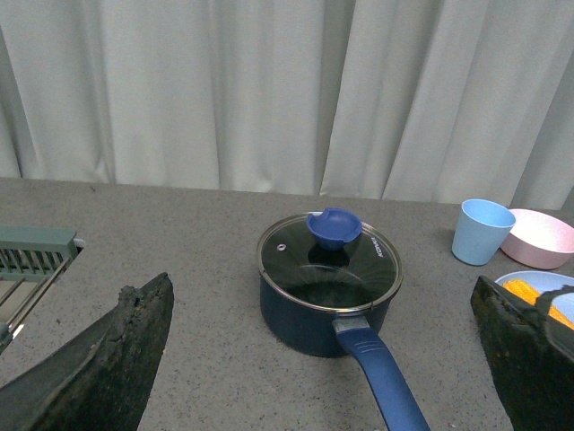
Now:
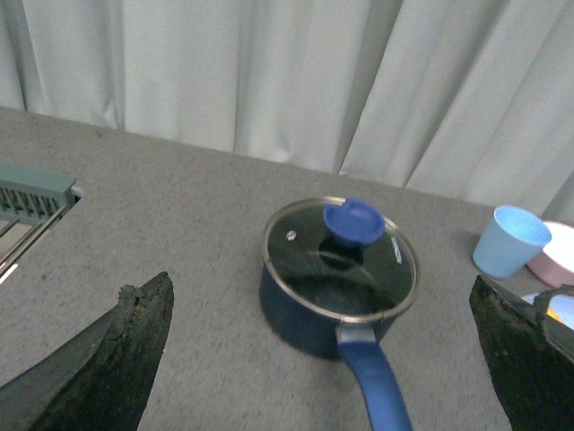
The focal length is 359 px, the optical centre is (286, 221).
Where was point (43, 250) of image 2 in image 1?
[54, 298]
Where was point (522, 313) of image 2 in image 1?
on the gripper
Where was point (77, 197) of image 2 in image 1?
[80, 248]
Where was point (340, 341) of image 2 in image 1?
[338, 332]
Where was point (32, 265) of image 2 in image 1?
[46, 312]
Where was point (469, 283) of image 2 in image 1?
[453, 274]
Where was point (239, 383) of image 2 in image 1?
[252, 389]
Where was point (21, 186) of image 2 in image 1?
[25, 244]
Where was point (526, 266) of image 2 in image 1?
[500, 250]
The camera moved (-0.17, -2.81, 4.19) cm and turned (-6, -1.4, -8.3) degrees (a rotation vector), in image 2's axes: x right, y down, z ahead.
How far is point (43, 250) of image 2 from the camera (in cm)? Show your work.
In image 1: (54, 298)
Lens distortion: small
With the camera's turn undone = (54, 298) rotated by (6, 1.4, 8.3) degrees = (63, 226)
Parallax in y = 226 - 250 = -24 px
Pixels from centre = 226 - 221 = 5 px
Depth = (focal length × move down - pixels from centre × move ahead) / parallax = (359 × (-2.81) - 5 × 4.19) / (-24) = (-1008.79 - 20.95) / (-24) = -1029.74 / (-24) = 42.9 cm
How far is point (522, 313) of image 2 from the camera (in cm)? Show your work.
In image 1: it moves with the camera, so can't triangulate
Depth by eye ≈ 8.0 cm
